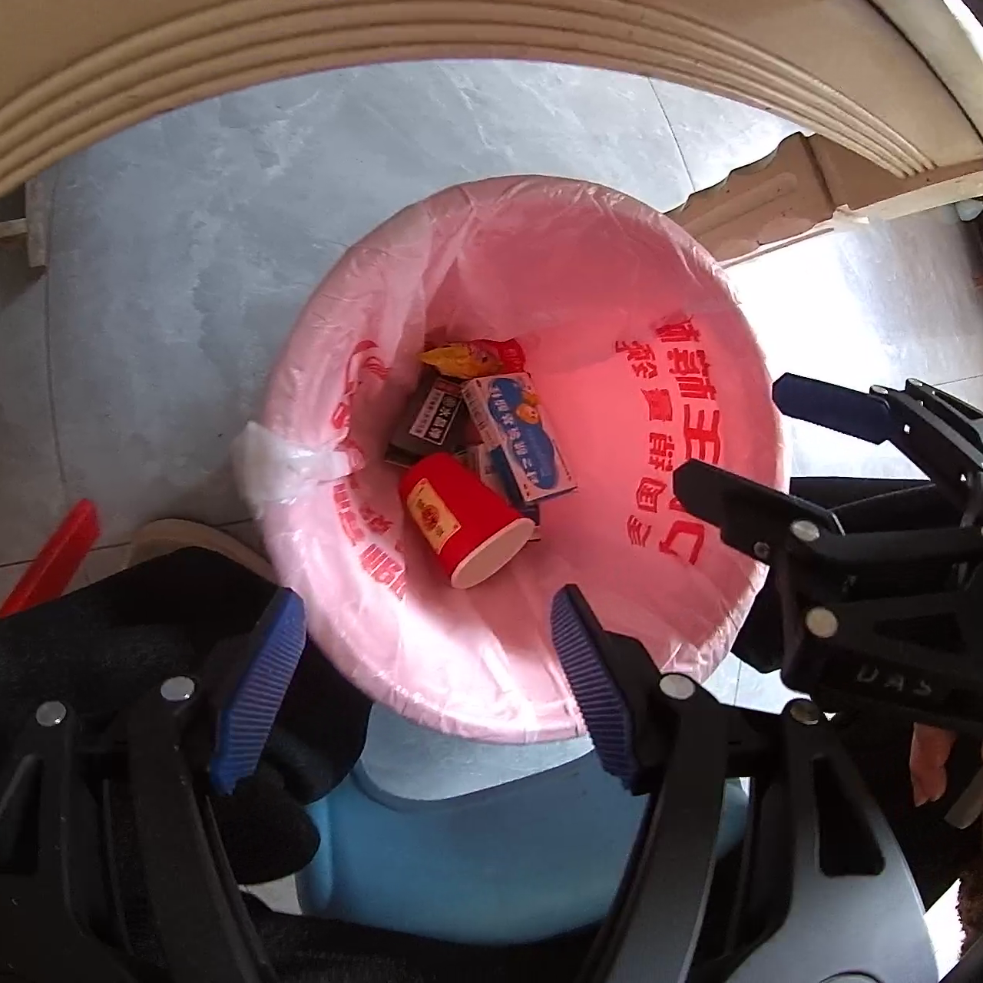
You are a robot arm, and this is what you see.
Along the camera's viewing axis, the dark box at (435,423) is 37.4 cm out.
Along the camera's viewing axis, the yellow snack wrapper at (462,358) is 35.1 cm out.
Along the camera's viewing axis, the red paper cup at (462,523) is 31.3 cm out.
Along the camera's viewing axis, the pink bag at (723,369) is 21.9 cm out.
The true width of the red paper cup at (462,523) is 5.9 cm.
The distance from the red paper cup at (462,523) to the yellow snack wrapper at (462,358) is 12.7 cm.
